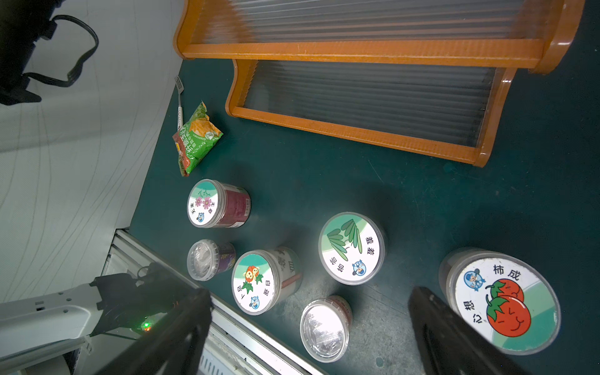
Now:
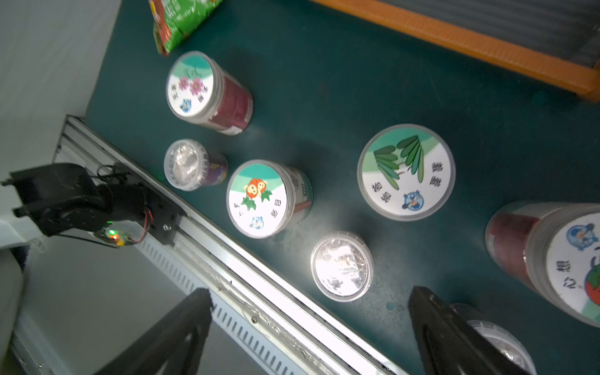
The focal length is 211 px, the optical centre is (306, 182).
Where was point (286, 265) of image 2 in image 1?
[289, 335]
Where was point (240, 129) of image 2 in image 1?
[242, 222]
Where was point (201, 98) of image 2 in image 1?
[210, 211]
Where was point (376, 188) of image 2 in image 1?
[333, 262]
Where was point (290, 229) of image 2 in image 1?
[288, 301]
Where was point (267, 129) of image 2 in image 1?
[262, 218]
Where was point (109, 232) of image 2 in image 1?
[144, 325]
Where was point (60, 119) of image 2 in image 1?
[111, 233]
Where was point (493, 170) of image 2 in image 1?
[432, 227]
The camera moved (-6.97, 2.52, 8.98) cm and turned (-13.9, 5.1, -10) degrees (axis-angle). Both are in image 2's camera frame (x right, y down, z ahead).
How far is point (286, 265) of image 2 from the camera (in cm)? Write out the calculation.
In image 1: (289, 335)
Lens distortion: small, but non-square pixels can throw off triangulation
Estimated depth ≈ 32.0 cm
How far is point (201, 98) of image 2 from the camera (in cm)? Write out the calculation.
In image 1: (210, 211)
Lens distortion: small, but non-square pixels can throw off triangulation
Estimated depth ≈ 27.1 cm
